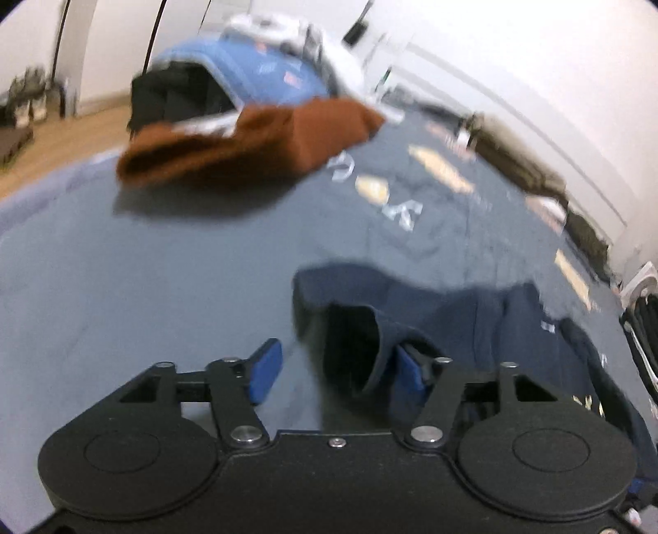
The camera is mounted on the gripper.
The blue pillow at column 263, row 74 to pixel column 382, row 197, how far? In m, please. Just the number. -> 0.403
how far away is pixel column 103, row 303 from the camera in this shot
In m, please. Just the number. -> 0.155
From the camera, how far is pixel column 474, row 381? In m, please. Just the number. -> 0.086
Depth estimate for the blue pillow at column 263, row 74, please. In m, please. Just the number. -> 0.544
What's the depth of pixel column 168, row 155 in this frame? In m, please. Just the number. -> 0.198
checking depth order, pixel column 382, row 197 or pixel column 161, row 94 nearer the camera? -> pixel column 382, row 197
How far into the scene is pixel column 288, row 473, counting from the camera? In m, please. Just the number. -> 0.048
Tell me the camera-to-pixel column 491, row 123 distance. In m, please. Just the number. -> 1.116
